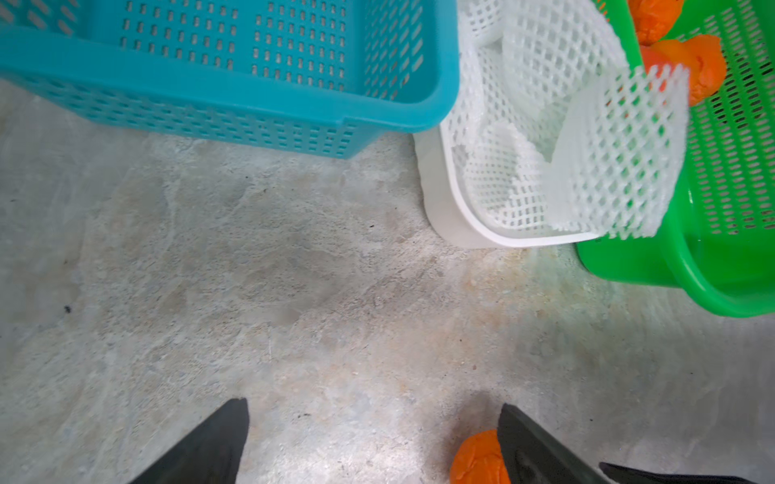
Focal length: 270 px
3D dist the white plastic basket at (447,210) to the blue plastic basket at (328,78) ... 15.2cm
